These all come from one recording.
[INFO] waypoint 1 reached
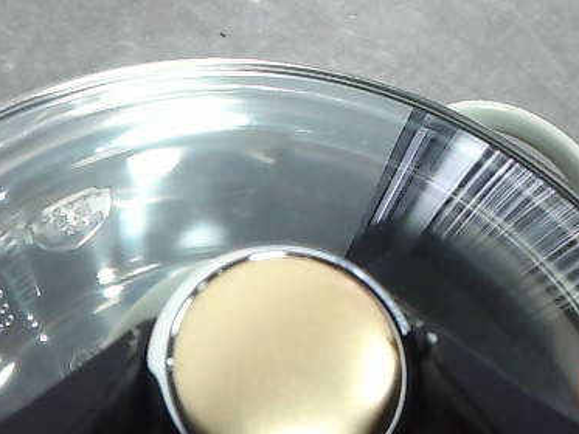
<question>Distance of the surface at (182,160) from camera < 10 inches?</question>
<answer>yep</answer>
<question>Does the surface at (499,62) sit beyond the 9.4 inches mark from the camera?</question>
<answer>yep</answer>
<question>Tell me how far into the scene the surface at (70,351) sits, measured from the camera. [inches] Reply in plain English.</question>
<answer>7.8 inches from the camera.</answer>
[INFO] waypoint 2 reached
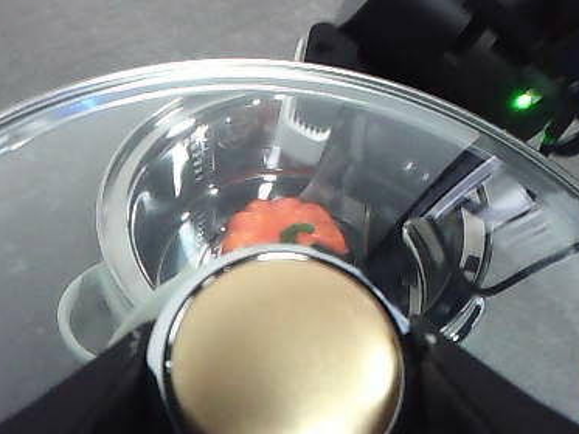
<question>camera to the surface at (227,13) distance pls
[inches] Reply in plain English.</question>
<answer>I'd estimate 29.8 inches.</answer>
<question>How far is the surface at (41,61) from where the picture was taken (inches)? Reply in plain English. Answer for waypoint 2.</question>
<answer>About 27.9 inches.</answer>
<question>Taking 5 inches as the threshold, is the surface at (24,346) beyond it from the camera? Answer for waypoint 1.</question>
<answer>yep</answer>
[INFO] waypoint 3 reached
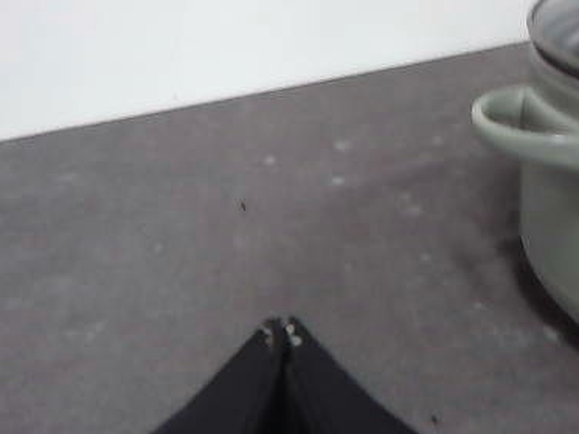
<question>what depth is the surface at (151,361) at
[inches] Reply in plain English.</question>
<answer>Its depth is about 15.5 inches.</answer>
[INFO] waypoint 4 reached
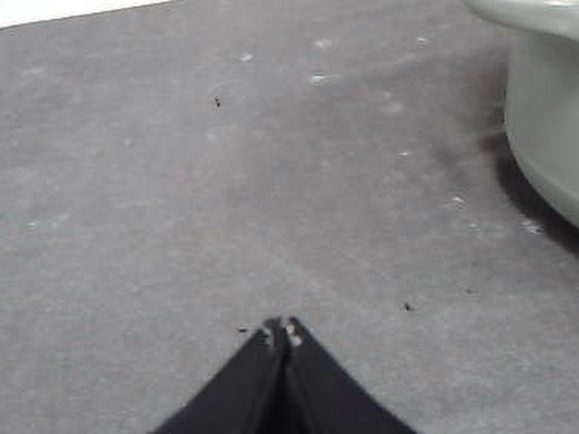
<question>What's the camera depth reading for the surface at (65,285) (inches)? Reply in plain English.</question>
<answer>It's roughly 14.0 inches from the lens.</answer>
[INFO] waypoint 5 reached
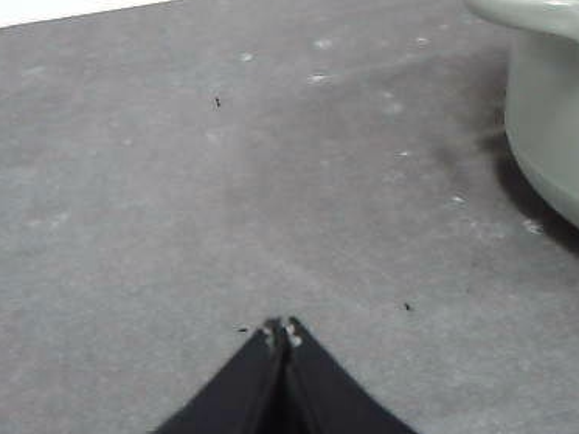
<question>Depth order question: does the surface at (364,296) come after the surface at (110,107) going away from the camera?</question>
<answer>nope</answer>
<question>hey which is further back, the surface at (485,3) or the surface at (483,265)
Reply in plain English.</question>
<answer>It would be the surface at (483,265).</answer>
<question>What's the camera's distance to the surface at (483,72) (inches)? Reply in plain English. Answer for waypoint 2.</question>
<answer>About 12.3 inches from the camera.</answer>
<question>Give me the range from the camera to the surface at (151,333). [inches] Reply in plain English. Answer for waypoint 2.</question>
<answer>4.7 inches from the camera.</answer>
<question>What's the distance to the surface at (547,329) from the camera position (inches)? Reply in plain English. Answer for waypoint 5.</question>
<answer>Roughly 11.6 inches from the viewpoint.</answer>
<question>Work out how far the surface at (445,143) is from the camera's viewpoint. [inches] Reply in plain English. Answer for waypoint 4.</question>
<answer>I'd say 16.8 inches.</answer>
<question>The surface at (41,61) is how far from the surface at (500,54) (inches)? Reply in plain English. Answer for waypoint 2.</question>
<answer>Somewhere around 21.0 inches.</answer>
